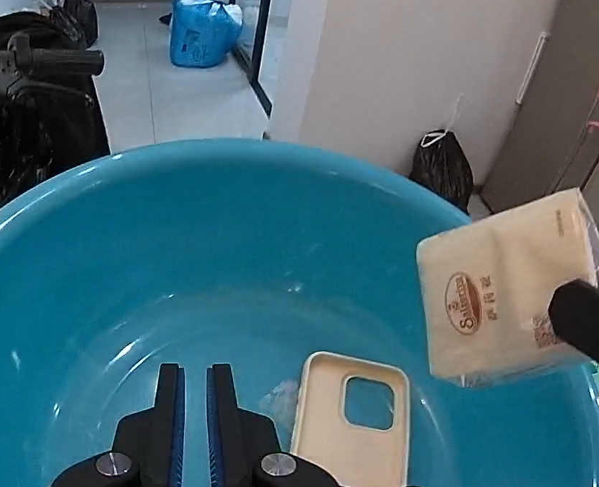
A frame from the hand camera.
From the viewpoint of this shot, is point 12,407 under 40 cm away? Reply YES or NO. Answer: YES.
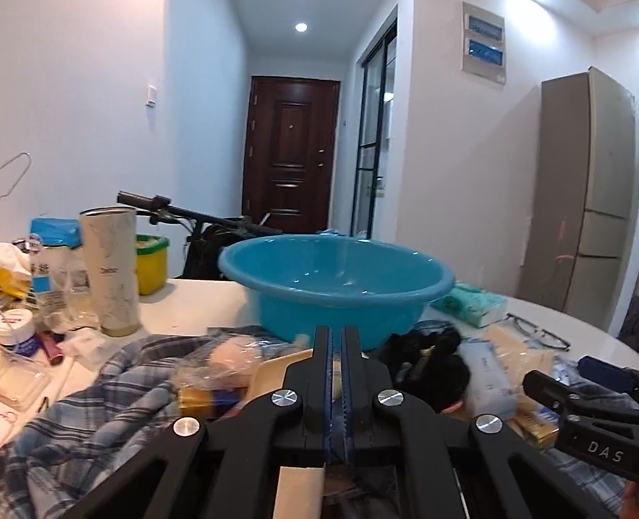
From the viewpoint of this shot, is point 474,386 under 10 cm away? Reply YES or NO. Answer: NO.
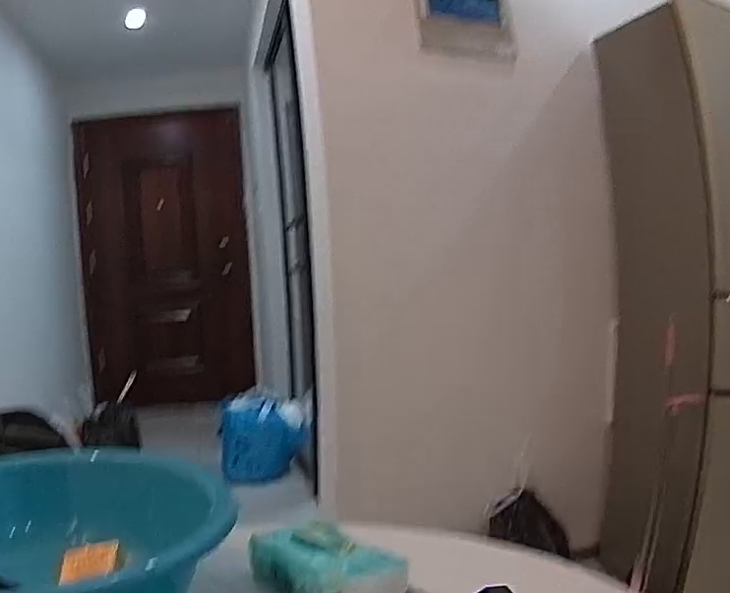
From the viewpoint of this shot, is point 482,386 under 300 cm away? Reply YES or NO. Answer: YES.
